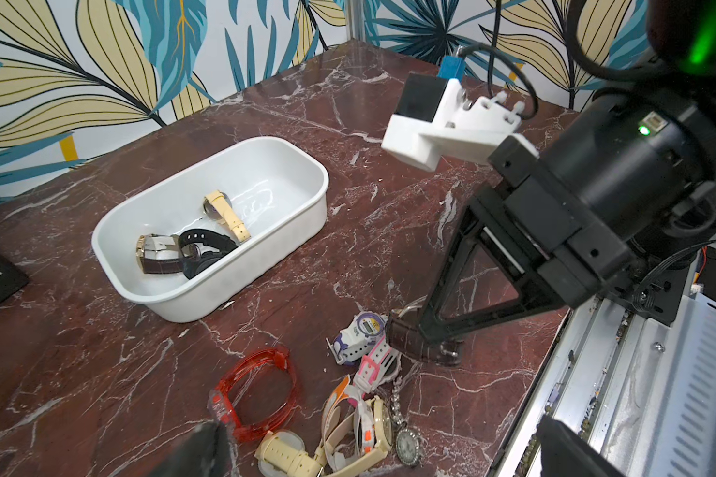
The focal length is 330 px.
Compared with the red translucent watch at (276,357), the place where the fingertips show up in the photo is lower.
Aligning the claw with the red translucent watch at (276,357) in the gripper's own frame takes 10 centimeters left and 14 centimeters down.
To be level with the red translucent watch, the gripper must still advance 17 centimeters.
